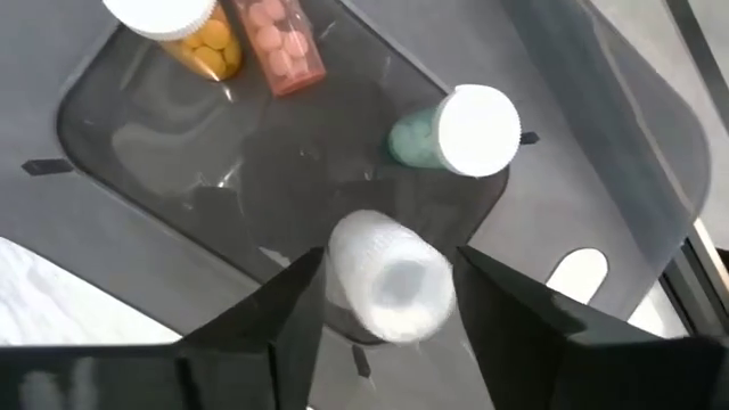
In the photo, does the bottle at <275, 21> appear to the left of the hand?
yes
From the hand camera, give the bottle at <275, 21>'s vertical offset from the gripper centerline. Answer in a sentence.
According to the wrist camera, the bottle at <275, 21> sits relative to the claw's center line at 72 mm up.
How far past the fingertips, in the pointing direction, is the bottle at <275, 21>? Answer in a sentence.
Only counting the approach direction, the bottle at <275, 21> is forward of the fingertip plane by 62 mm.
